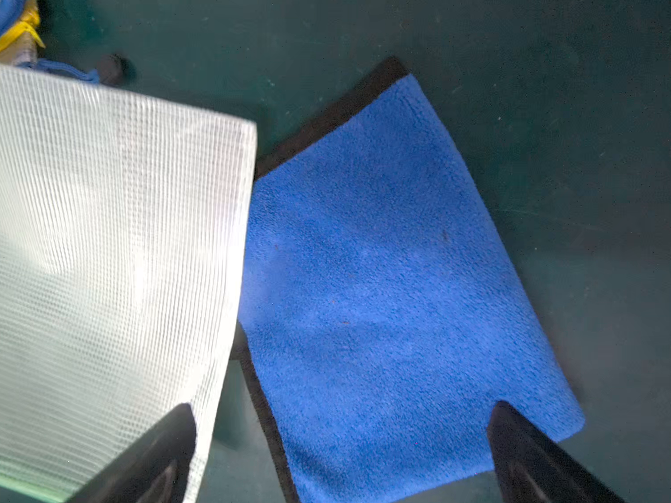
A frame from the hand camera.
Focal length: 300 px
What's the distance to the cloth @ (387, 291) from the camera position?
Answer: 0.15 meters.
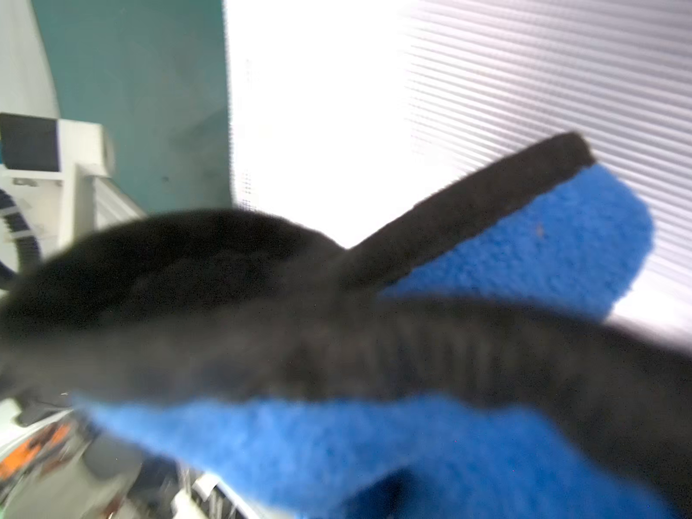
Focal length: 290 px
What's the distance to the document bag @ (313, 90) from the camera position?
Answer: 0.18 meters.
